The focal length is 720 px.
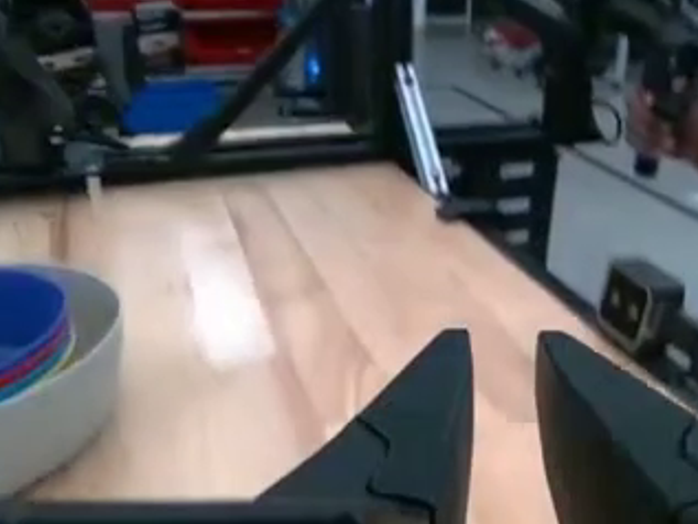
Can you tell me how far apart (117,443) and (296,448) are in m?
0.088

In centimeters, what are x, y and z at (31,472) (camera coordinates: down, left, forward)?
(9.0, 13.4, 32.5)

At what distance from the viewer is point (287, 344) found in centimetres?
45.4

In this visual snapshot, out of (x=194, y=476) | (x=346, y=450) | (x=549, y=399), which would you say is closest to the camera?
(x=346, y=450)

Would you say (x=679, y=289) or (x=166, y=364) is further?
(x=166, y=364)

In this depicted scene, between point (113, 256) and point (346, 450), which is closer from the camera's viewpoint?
point (346, 450)

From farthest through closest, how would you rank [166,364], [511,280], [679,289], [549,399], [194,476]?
[511,280] → [166,364] → [679,289] → [194,476] → [549,399]

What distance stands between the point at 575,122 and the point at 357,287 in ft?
1.502

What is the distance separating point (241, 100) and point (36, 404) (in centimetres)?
46.7

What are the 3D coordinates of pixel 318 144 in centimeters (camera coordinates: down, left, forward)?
(-12.9, 3.1, 78.9)

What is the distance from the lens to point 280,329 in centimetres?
47.1

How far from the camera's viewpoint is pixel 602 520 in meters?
0.074

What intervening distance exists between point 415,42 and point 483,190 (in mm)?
187

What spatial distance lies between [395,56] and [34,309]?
473 millimetres

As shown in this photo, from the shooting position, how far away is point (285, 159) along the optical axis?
0.758 meters

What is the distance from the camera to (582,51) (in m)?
0.797

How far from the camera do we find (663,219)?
270.7 centimetres

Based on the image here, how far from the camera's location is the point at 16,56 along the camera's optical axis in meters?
0.514

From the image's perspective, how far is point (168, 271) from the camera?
1.800 ft

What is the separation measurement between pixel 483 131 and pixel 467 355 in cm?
75.5

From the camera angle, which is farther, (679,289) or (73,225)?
(73,225)

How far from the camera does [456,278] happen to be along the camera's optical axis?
530 mm

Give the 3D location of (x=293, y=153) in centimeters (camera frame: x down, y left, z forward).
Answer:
(-11.5, 5.5, 76.0)
